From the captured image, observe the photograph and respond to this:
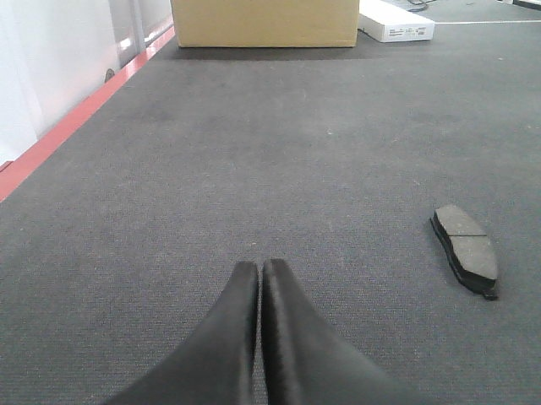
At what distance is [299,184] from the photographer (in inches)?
18.37

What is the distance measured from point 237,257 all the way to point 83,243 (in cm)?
14.4

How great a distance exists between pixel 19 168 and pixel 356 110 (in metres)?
0.480

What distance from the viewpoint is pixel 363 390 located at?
6.1 cm

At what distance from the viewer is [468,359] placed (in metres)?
0.273

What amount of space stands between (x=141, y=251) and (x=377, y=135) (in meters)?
0.359

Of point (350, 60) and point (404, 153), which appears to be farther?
point (350, 60)

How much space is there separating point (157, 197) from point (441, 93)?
0.535m

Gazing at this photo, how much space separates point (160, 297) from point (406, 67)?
0.746 metres

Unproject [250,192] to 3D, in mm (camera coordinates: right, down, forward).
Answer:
(-11, 10, 452)

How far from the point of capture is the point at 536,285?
1.070 feet

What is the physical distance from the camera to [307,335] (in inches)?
3.10

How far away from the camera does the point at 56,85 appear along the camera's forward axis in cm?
70.2

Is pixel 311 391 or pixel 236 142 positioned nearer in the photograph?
pixel 311 391

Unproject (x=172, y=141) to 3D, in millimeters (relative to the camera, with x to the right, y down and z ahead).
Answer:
(-121, -59, 576)

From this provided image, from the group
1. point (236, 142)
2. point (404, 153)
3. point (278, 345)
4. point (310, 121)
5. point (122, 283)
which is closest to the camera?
point (278, 345)

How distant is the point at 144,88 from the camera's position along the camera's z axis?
0.792 meters

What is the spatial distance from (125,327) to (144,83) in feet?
2.023

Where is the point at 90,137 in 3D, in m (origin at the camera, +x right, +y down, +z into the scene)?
(-0.239, -0.065, 0.589)

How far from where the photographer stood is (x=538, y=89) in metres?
0.729

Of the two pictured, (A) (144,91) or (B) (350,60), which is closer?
(A) (144,91)

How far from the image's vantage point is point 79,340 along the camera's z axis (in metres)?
0.290

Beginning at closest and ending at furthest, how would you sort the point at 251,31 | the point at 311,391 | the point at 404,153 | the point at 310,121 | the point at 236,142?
the point at 311,391
the point at 404,153
the point at 236,142
the point at 310,121
the point at 251,31
